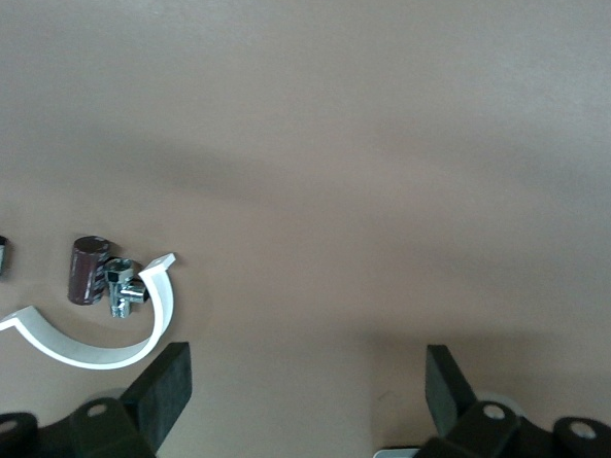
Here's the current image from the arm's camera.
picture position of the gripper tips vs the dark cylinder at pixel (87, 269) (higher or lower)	Lower.
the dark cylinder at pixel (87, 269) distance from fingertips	29.2cm.
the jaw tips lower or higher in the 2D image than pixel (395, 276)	Lower.
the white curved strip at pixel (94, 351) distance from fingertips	36.2cm.
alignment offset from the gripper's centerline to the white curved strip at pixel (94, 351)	Left by 24.3cm; down by 10.4cm.
